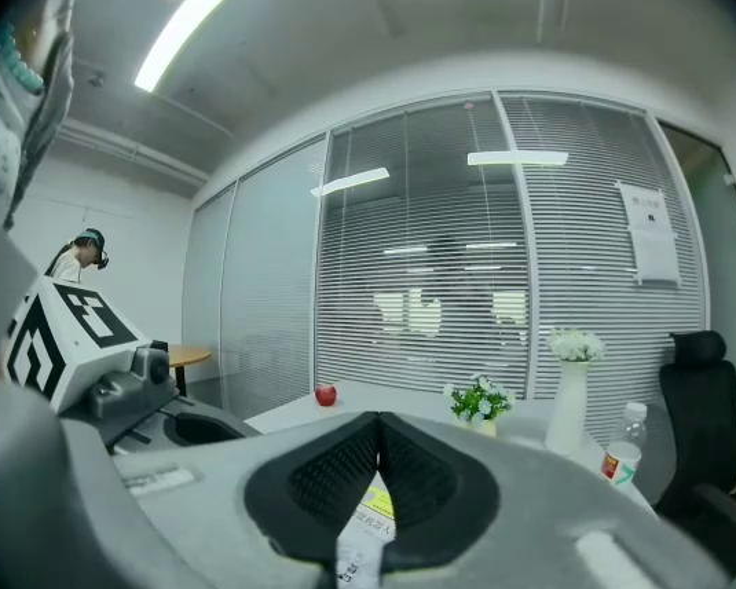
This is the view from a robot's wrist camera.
Tell me how far into the scene the surface at (224, 146) sits, measured from the camera. (in m)
2.343 m

Say how much deeper the surface at (231, 386) sits than the surface at (549, 394). (in m)
0.912 m

distance camera the surface at (194, 376)
(in m)
1.898 m

Please tell me the depth of the surface at (288, 406) as seen from the camera. (in m)
0.682 m

Please determine how far apart the surface at (326, 288) and the surface at (231, 386) are. (in m)
1.306 m

